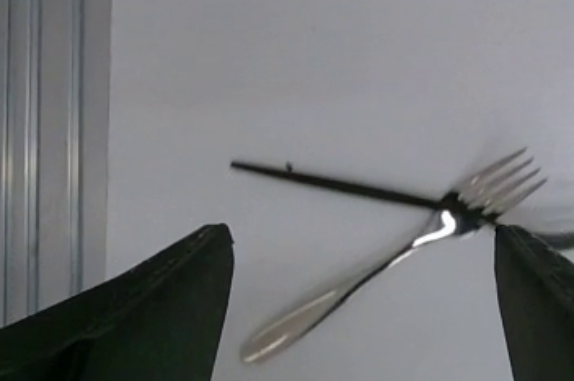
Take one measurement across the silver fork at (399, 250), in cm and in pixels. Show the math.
Actual span ≈ 19.0 cm
Edges: (242, 349), (535, 166)
Apparent span = √((535 - 242)² + (349 - 166)²) = 345 px
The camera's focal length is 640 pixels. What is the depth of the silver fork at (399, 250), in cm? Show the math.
Distance = focal length × actual span / apparent span = 640 × 19.0 / 345 = 35.2 cm
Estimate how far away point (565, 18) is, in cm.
34.2
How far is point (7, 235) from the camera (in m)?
0.399
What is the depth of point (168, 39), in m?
0.374
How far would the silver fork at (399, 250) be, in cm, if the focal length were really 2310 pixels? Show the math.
Distance = focal length × actual span / apparent span = 2310 × 19.0 / 345 = 127.2 cm
